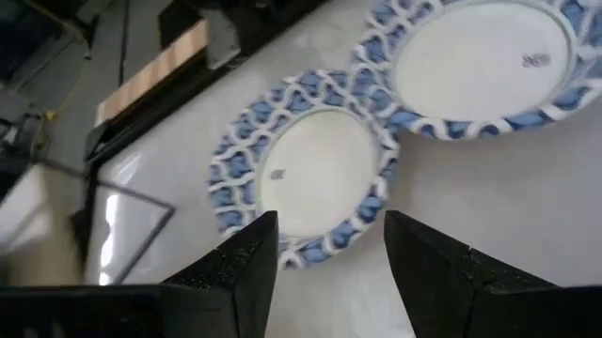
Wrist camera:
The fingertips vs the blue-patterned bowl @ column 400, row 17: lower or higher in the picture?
lower
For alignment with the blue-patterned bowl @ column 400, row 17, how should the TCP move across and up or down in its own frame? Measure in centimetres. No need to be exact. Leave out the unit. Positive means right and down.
(9, -10)
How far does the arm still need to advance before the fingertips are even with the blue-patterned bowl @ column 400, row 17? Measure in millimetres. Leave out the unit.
243
